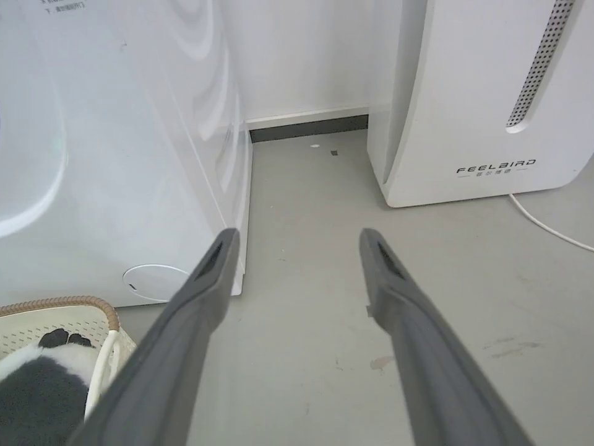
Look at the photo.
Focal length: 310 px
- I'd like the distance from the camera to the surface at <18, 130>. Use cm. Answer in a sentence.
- The estimated depth of the surface at <18, 130> from the camera is 29.3 cm.
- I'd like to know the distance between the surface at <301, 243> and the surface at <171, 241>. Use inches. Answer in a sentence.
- Measured in 3D, the distance from the surface at <301, 243> to the surface at <171, 241> is 11.2 in.
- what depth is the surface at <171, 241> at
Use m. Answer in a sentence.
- From the lens, the surface at <171, 241> is about 0.405 m away.
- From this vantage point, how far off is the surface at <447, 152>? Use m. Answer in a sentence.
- The depth of the surface at <447, 152> is 0.530 m.
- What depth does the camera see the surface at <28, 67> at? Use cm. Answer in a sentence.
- The depth of the surface at <28, 67> is 25.1 cm.
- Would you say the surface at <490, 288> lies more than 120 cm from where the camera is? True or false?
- False
